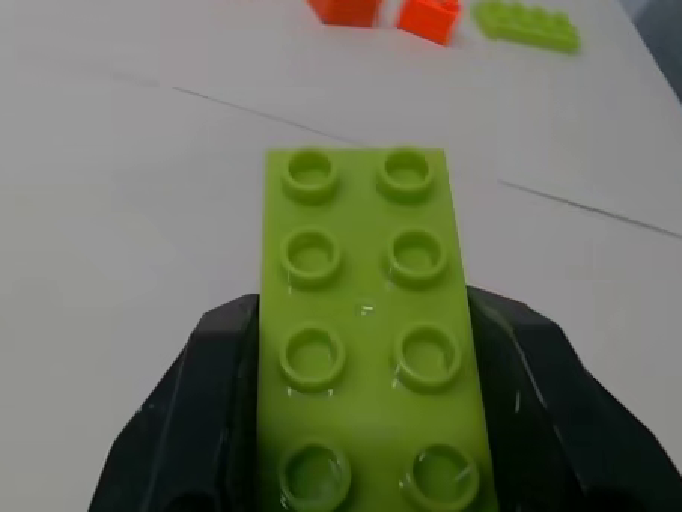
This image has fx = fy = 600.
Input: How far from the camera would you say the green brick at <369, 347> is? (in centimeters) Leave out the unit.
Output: 8
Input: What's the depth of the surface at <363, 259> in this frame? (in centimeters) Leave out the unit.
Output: 9
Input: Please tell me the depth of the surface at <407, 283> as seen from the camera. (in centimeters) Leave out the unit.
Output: 9
